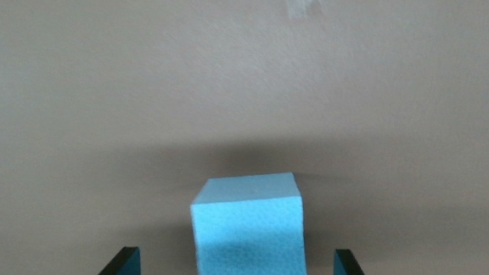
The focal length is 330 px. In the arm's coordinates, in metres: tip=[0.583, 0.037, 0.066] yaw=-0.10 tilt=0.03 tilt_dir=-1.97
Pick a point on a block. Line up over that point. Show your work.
Block: pixel (250, 250)
Going straight down, the gripper lands at: (238, 255)
Gap right in the picture: about 0.006 m
Gap up in the picture: about 0.003 m
Picture right, in the arm's axes = (cos(yaw), sin(yaw)) = (cos(-0.10), sin(-0.10)) = (0.995, -0.100)
Picture up, in the arm's axes = (-sin(yaw), cos(yaw)) = (0.100, 0.995)
Move = gap right * picture right + gap up * picture up = 0.006 * (0.995, -0.100) + 0.003 * (0.100, 0.995) = (0.006, 0.002) m
Target = tip + move = (0.583, 0.037) + (0.006, 0.002) = (0.589, 0.039) m
Distance to move = sqrt(0.006^2 + 0.002^2) = 0.006 m
Lined up to begin with (within 0.02 m)? 0.006 < 0.02, so yes
